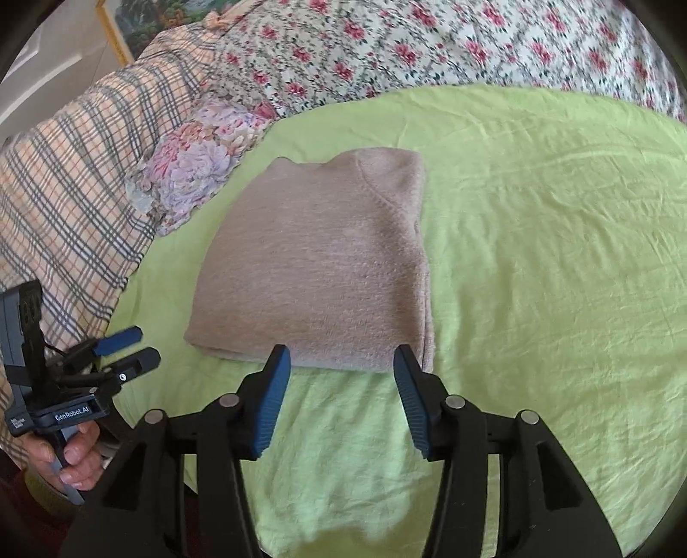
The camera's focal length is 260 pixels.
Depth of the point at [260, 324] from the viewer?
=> roughly 199 millimetres
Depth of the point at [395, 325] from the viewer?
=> roughly 164 millimetres
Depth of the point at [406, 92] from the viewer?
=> roughly 406 millimetres
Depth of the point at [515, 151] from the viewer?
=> roughly 271 millimetres
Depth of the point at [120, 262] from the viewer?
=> roughly 429 millimetres
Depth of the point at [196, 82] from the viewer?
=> roughly 487 millimetres
